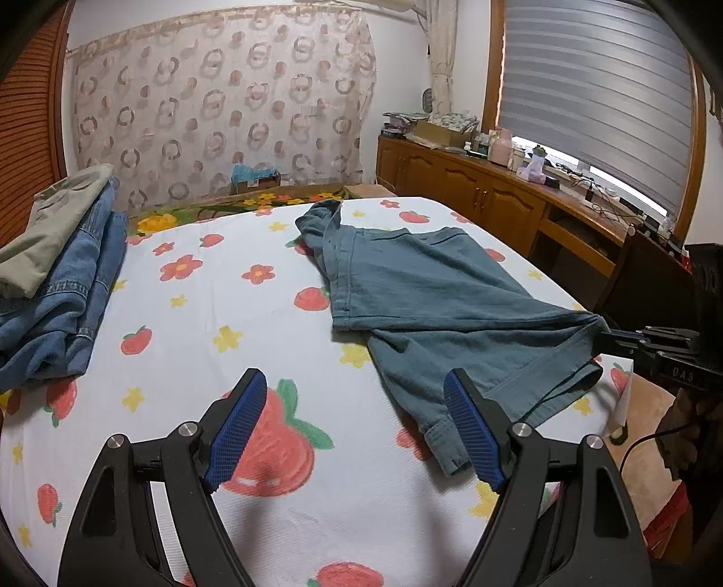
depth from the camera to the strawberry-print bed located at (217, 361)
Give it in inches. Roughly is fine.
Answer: About 7 in from the camera.
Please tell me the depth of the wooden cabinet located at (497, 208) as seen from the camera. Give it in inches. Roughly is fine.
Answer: 50 in from the camera.
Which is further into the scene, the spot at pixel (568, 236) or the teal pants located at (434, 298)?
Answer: the spot at pixel (568, 236)
